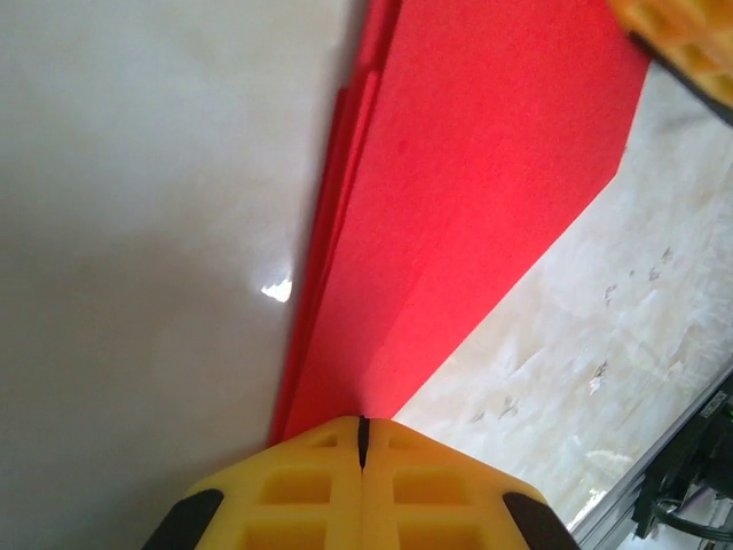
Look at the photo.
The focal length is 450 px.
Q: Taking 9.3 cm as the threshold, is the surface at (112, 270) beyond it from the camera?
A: No.
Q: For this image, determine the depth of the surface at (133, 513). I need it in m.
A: 0.069 m.
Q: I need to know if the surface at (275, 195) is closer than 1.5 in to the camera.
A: No.
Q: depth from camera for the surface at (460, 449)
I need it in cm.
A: 12.5 cm.
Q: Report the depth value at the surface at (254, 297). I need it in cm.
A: 6.9 cm.
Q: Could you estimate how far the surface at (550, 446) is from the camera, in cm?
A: 16.7 cm.
